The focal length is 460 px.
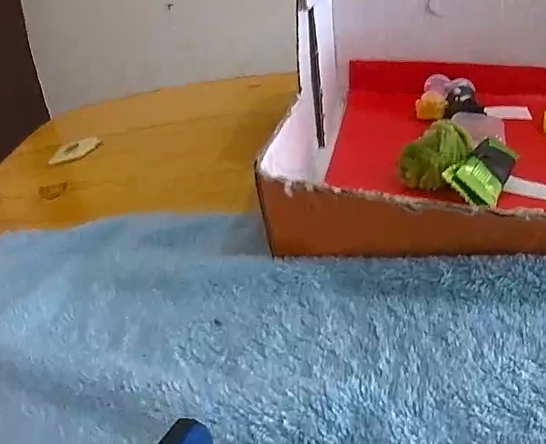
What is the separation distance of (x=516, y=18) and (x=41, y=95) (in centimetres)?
153.7

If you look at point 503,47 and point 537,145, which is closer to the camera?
point 537,145

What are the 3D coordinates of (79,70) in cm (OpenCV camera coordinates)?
(-66.4, -50.5, 136.6)

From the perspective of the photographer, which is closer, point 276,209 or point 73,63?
point 276,209

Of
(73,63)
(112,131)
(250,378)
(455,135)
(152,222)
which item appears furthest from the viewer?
(73,63)

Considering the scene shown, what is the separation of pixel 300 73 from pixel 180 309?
0.14 metres

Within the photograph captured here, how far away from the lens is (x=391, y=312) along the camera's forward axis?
163 mm

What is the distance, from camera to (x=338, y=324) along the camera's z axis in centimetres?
16.4

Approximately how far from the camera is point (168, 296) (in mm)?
194

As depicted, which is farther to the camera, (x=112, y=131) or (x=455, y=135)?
(x=112, y=131)

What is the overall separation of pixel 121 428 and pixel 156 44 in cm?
133.9

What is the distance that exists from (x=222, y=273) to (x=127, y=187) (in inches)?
5.58

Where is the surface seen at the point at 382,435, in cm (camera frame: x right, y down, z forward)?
(3.1, 6.4, 12.3)

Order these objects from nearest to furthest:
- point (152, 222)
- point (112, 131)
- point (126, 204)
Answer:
1. point (152, 222)
2. point (126, 204)
3. point (112, 131)

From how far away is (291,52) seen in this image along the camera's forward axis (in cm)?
125.7

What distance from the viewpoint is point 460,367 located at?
0.14 m

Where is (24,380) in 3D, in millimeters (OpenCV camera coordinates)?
(-114, 61, 171)

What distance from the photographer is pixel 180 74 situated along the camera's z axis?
52.76 inches

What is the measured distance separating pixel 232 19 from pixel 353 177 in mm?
1142

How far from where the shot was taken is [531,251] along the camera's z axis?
0.492ft

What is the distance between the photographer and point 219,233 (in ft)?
0.73

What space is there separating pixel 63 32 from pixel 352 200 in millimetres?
1491

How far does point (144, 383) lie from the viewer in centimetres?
15.8
